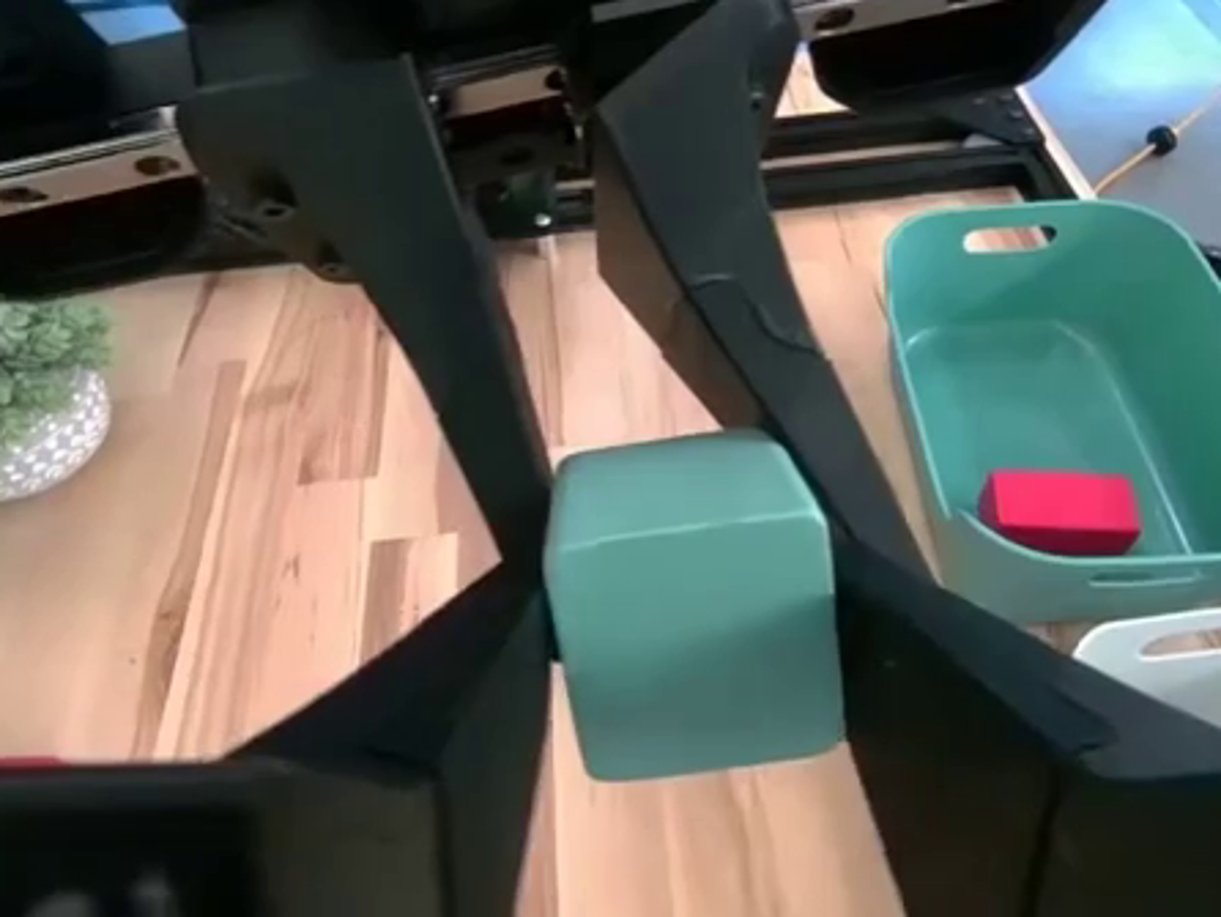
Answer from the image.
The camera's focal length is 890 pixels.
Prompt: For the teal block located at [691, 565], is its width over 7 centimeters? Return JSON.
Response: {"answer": false}

